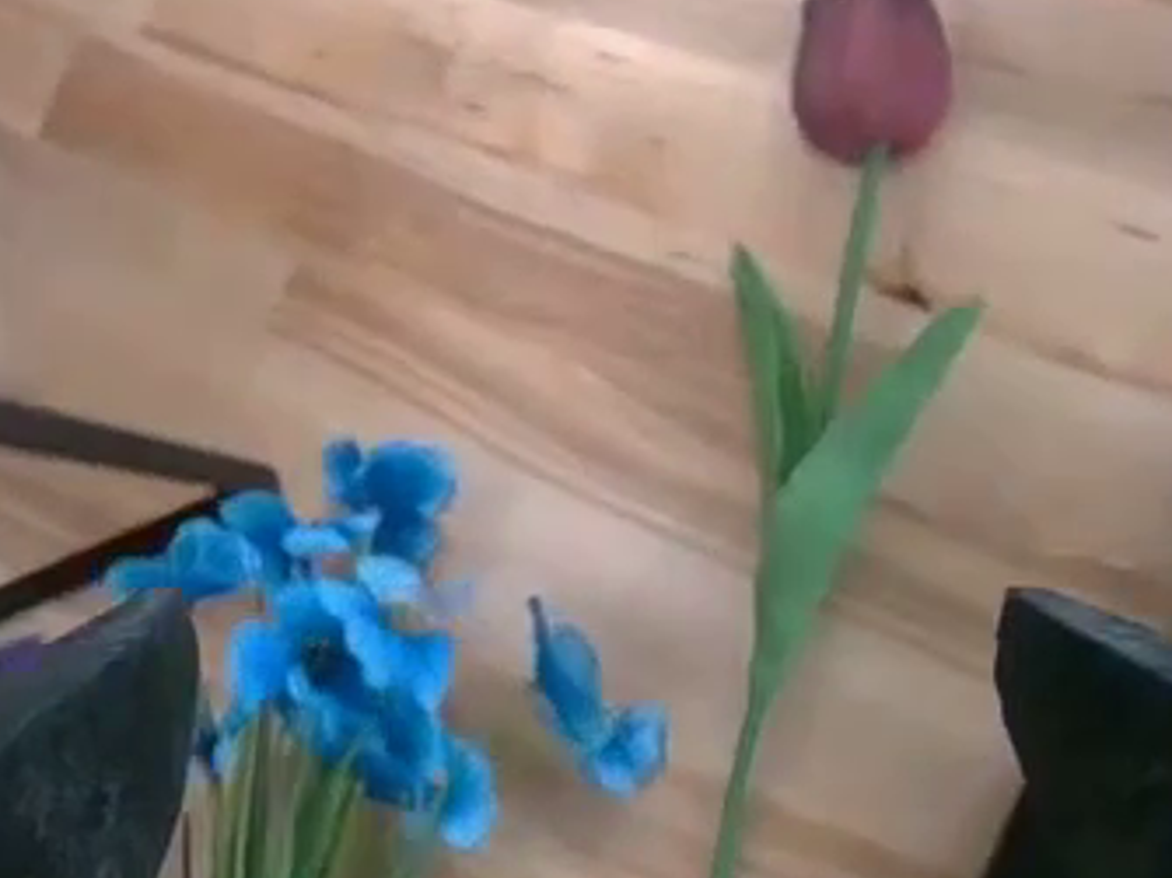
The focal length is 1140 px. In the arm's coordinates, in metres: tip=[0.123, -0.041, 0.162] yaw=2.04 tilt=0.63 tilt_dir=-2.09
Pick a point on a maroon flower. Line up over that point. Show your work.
Maroon flower: at (869, 61)
Where the gripper would land: (832, 619)
Gap right in the image ≈ 0.017 m
Gap up in the image ≈ 0.128 m
Image right, in the arm's axes = (cos(yaw), sin(yaw)) = (cos(2.04), sin(2.04)) = (-0.452, 0.892)
Image up, in the arm's axes = (-sin(yaw), cos(yaw)) = (-0.892, -0.452)
Move = gap right * image right + gap up * image up = 0.017 * (-0.452, 0.892) + 0.128 * (-0.892, -0.452) = (-0.122, -0.043) m
Target = tip + move = (0.123, -0.041) + (-0.122, -0.043) = (0.001, -0.084) m
Distance to move = sqrt((-0.122)^2 + (-0.043)^2) = 0.129 m
Lined up already (within 0.02 m)? 0.129 >= 0.02, so no
